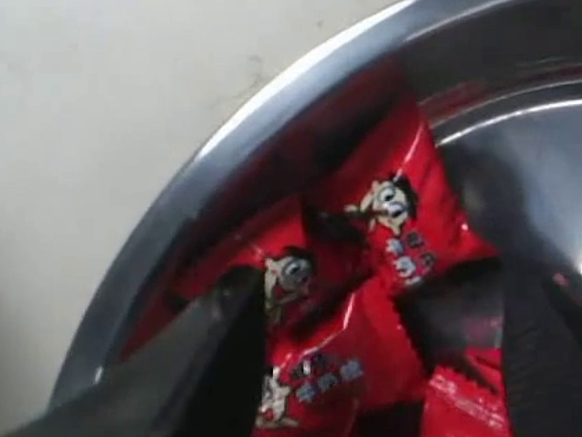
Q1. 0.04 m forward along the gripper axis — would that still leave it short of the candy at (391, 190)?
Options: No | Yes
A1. No

